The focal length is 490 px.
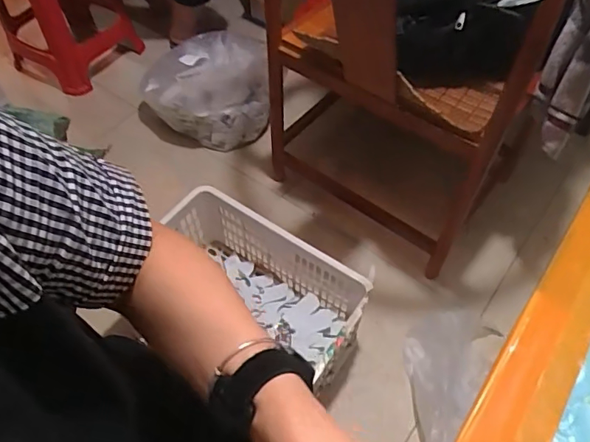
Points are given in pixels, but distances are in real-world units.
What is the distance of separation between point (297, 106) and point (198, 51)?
42.0cm

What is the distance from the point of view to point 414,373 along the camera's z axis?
1029 millimetres

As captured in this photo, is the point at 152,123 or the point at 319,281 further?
the point at 152,123

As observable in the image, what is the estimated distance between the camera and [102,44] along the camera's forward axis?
61.94 inches

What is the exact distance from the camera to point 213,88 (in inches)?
52.35

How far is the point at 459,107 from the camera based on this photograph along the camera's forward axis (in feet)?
3.058

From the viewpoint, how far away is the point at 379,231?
47.43 inches

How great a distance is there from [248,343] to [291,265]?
0.779m

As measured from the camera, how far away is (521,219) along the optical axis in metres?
1.266

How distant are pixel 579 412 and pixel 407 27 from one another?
0.758m

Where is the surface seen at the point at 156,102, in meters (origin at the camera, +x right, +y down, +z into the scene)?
(-0.382, -0.327, 1.350)

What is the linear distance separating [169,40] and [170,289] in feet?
5.040

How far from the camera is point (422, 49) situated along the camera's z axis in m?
0.956

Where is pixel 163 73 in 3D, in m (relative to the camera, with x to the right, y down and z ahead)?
(-0.378, -0.425, 1.403)

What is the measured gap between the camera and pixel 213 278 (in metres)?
0.338

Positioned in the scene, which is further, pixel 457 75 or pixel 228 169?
pixel 228 169

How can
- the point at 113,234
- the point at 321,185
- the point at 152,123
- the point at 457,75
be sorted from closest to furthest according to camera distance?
the point at 113,234 < the point at 457,75 < the point at 321,185 < the point at 152,123

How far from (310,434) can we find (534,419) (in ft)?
0.525

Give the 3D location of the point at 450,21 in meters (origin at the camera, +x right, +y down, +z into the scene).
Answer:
(0.272, -0.347, 0.851)

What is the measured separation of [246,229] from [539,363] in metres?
0.784

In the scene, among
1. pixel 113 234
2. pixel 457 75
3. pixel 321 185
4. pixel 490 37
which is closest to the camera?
pixel 113 234

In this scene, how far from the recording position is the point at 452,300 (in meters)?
1.136

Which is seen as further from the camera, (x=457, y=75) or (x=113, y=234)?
(x=457, y=75)
